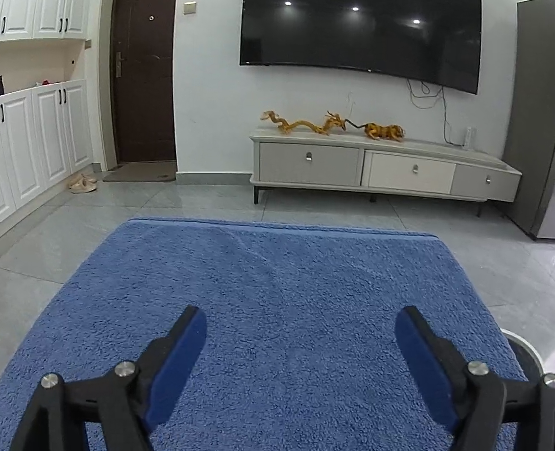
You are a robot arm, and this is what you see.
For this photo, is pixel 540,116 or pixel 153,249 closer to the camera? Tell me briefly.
Pixel 153,249 sits closer.

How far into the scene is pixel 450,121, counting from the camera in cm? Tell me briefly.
Somewhere near 164 centimeters.

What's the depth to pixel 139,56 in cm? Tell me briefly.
Close to 209 centimeters.

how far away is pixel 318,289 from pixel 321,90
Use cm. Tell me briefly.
Around 158 centimeters, point to point.

